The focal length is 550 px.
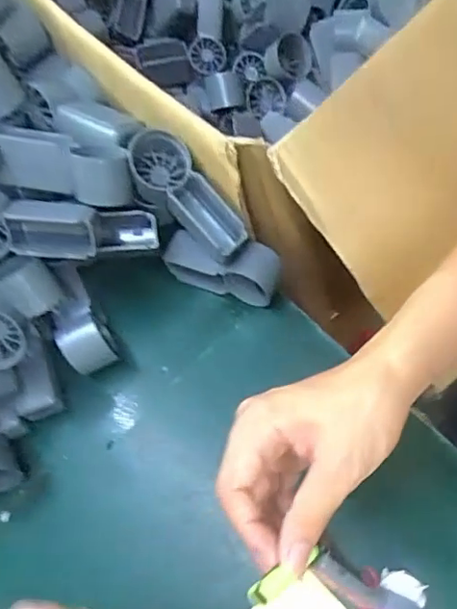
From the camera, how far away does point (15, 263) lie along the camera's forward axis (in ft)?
1.421

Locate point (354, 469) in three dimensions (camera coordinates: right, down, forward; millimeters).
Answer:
(67, 89, 273)

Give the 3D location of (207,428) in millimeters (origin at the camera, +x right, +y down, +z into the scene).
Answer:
(-16, 103, 429)

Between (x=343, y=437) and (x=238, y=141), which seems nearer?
(x=343, y=437)

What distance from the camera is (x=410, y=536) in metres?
0.342

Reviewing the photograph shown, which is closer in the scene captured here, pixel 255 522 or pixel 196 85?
pixel 255 522

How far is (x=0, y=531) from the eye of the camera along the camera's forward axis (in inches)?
16.18

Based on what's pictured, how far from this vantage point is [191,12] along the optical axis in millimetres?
752

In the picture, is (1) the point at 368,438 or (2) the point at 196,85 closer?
(1) the point at 368,438

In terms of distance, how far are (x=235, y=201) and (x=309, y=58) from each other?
1.020 feet

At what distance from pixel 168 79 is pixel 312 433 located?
563 millimetres

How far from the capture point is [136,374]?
45.3 centimetres

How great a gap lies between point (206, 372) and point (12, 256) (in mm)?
153

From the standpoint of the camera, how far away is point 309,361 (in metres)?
0.433

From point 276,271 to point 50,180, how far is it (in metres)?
0.165

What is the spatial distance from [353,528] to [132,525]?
0.166 meters

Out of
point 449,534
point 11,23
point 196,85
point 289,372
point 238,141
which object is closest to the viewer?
point 449,534

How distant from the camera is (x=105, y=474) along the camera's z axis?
0.420 metres

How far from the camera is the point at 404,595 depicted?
11.84 inches

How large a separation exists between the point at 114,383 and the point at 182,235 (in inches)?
4.90

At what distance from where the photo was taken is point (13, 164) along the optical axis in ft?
1.440

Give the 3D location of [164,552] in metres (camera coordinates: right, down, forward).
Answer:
(-0.048, 0.185, 0.383)

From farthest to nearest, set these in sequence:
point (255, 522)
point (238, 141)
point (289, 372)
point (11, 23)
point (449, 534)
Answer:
point (11, 23) → point (289, 372) → point (238, 141) → point (449, 534) → point (255, 522)
